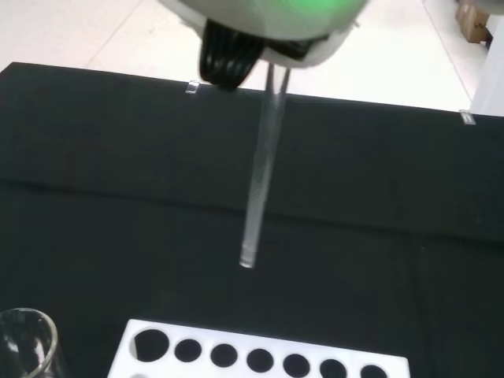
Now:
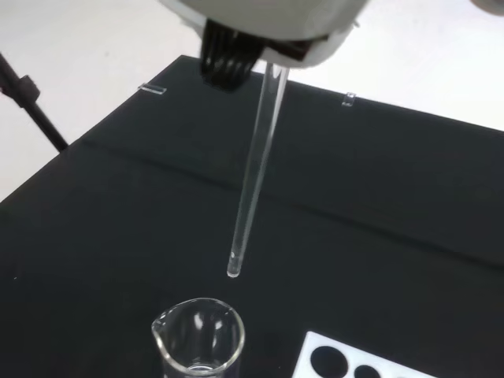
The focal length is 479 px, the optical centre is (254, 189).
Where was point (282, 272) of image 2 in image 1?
[124, 267]
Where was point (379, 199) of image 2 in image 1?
[223, 179]
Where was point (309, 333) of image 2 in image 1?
[130, 321]
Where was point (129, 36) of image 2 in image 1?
out of view
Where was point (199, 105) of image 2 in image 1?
[32, 110]
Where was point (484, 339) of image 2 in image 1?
[319, 292]
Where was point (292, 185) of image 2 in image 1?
[135, 178]
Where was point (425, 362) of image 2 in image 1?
[265, 325]
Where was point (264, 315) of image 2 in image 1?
[104, 313]
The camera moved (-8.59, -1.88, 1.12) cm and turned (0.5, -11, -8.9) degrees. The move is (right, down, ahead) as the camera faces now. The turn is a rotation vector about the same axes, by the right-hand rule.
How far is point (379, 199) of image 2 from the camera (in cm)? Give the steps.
Same point in image 1: (223, 179)
Lens distortion: small
Without the rotation = (223, 179) rotated by (-0.5, 11, 8.9) degrees = (317, 186)
Disparity in x = 317 − 379 = -62 px
Pixels from centre = 317 − 254 = 63 px
Depth = (focal length × move right − pixels from centre × move ahead) ÷ disparity = (479 × (-8.59) − 63 × 1.12) ÷ (-62) = (-4114.61 − 70.56) ÷ (-62) = -4185.17 ÷ (-62) = 67.5 cm
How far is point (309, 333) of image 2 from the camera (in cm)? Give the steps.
Same point in image 1: (130, 321)
Lens distortion: small
Without the rotation = (130, 321) rotated by (-0.5, 11, 8.9) degrees = (206, 308)
Disparity in x = 206 − 309 = -103 px
Pixels from centre = 206 − 254 = -48 px
Depth = (focal length × move right − pixels from centre × move ahead) ÷ disparity = (479 × (-8.59) − (-48) × 1.12) ÷ (-103) = (-4114.61 − (-53.76)) ÷ (-103) = -4060.85 ÷ (-103) = 39.4 cm
